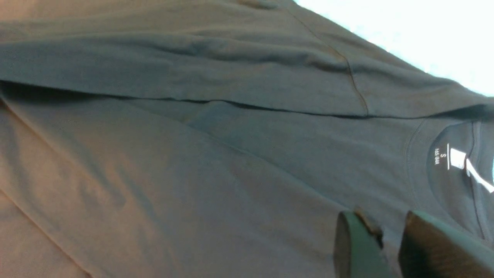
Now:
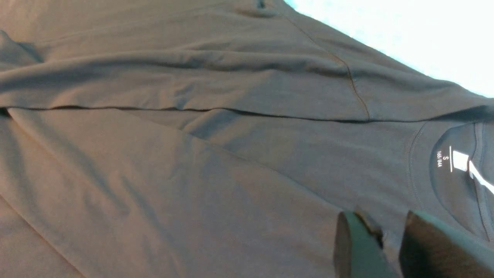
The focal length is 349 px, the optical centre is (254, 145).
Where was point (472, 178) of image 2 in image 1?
[469, 176]
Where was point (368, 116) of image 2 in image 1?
[367, 111]
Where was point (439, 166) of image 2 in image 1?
[436, 164]
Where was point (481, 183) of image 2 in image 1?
[477, 182]
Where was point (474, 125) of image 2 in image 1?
[472, 123]
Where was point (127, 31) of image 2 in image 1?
[126, 20]
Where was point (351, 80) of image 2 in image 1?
[351, 75]
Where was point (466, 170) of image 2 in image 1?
[463, 167]
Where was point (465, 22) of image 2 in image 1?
[466, 20]
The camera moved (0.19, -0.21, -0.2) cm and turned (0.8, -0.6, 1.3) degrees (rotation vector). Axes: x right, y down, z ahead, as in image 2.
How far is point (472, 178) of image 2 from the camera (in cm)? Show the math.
Same point in image 1: (469, 176)
Lens distortion: small
Without the rotation = (469, 176) rotated by (-0.8, 0.6, -1.3) degrees = (475, 176)
Disparity in x = 475 - 472 = 3 px, too small to triangulate
Depth: about 37.7 cm
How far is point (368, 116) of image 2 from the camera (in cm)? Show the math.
Same point in image 1: (367, 111)
Lens distortion: small
Without the rotation = (367, 111) rotated by (-0.8, 0.6, -1.3) degrees = (370, 113)
Disparity in y = 113 - 116 = -3 px, too small to triangulate
Depth: about 41.0 cm
